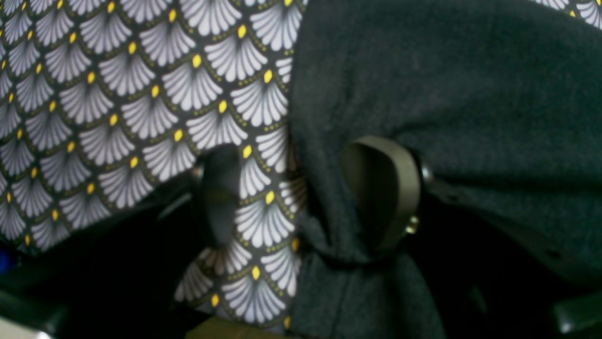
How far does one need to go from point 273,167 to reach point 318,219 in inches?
1.41

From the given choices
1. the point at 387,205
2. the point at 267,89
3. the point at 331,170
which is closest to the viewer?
the point at 387,205

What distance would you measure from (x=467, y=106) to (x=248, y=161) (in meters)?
0.102

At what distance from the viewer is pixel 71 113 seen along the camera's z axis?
0.142m

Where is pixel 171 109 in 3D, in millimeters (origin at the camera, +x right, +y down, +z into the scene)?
(-72, -33, 136)

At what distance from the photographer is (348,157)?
0.339 ft

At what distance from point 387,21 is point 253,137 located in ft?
0.266

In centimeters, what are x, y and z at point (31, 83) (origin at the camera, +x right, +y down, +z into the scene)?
(-16.1, -5.2, 14.6)

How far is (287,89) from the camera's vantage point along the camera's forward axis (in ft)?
0.419

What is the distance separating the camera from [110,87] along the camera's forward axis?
0.458 feet

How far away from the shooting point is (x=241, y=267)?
13.1 cm

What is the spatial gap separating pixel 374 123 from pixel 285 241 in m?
0.071

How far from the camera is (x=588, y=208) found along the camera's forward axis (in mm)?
98

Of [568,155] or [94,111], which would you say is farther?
[94,111]

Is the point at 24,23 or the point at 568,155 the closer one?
the point at 568,155

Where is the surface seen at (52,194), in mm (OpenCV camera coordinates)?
(-145, 13, 144)

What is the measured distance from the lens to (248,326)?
0.131 m

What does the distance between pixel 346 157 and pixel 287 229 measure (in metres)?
0.050

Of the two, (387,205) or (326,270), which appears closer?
(387,205)

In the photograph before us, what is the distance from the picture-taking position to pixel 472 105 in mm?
105

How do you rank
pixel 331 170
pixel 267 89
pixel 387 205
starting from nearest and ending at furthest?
pixel 387 205, pixel 331 170, pixel 267 89

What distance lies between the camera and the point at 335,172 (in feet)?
0.350

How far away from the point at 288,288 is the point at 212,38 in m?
0.134
